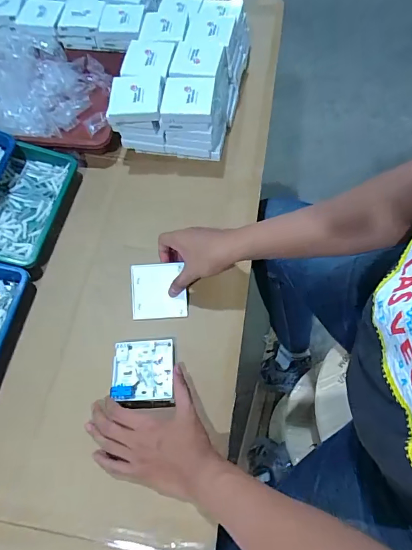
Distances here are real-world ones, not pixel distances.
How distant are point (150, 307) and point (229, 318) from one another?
0.13 m

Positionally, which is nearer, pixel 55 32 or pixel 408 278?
pixel 408 278

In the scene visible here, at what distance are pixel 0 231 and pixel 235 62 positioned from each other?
0.54 meters

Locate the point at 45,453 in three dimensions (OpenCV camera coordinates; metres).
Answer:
(-0.222, 0.247, 0.529)

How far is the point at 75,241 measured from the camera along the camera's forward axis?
65.1 centimetres

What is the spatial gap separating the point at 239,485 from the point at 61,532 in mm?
251

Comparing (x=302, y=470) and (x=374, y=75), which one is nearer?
(x=302, y=470)

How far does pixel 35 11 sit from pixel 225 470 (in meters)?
0.88

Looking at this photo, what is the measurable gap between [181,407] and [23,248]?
37.7 centimetres

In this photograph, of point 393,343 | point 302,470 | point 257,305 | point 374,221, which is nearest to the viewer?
point 393,343

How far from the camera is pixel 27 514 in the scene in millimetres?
490

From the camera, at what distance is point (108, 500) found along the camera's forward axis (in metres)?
0.50

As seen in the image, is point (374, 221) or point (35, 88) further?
point (35, 88)

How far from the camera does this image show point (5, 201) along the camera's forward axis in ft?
2.19

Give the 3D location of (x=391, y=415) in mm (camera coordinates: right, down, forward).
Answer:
(172, 130, 354)

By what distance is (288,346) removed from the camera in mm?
1015

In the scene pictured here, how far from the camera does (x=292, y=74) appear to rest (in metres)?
1.86

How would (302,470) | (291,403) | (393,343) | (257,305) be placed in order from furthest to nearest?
(257,305)
(291,403)
(302,470)
(393,343)

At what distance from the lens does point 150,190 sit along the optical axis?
0.71m

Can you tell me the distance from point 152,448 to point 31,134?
22.83 inches

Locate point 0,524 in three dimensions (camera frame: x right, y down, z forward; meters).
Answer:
(-0.261, 0.317, 0.484)

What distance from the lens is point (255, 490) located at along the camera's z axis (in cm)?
39.5

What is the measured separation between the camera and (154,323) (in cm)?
59.2
